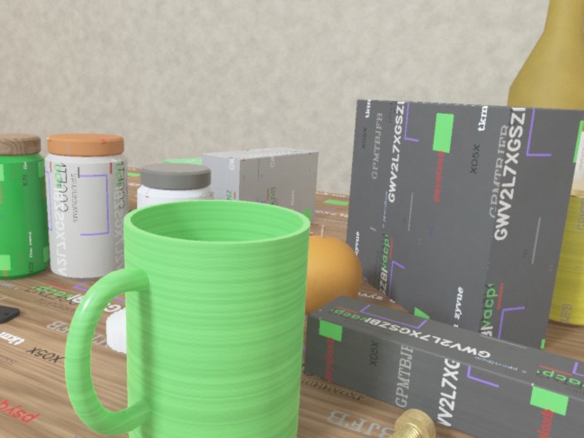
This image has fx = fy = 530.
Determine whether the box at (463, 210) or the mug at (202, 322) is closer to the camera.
The mug.
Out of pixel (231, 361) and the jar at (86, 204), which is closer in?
Pixel (231, 361), by the look of it.
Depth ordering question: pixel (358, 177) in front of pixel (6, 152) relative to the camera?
No.
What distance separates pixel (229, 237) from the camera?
Roughly 30.4cm from the viewpoint.
